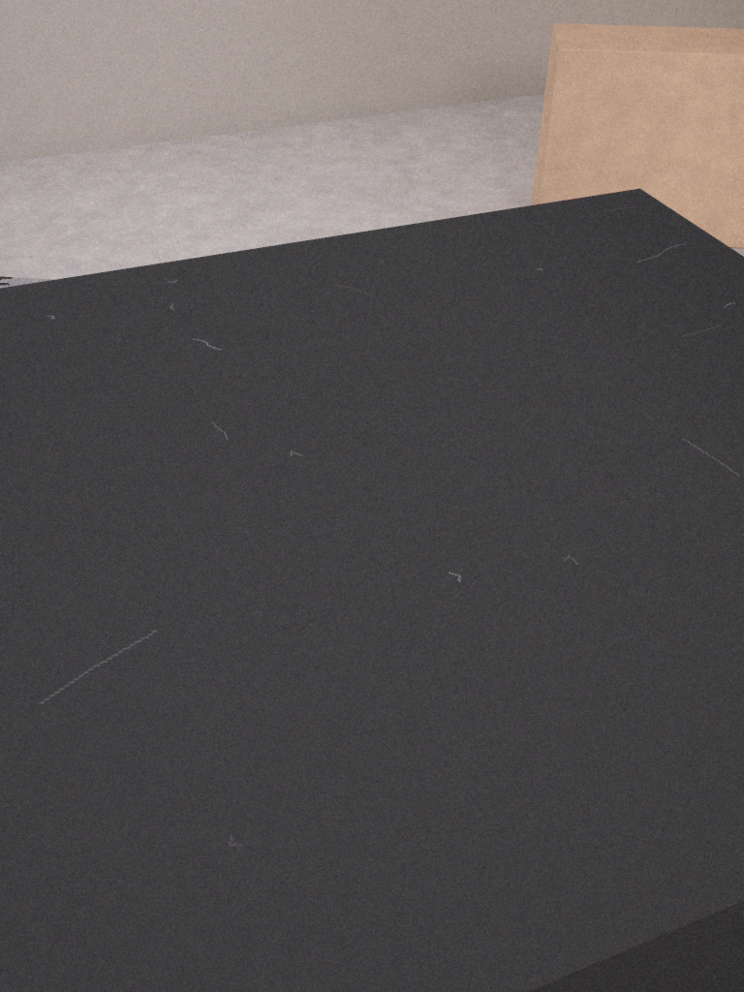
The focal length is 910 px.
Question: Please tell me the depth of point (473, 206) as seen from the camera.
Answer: 239.3cm

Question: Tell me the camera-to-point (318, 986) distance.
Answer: 10.3cm

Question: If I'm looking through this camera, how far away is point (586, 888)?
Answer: 11.1cm

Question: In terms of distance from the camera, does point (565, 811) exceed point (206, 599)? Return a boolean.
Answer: False

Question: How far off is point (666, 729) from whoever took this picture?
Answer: 12.9cm

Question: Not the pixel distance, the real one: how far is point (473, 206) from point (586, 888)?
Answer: 243.2cm

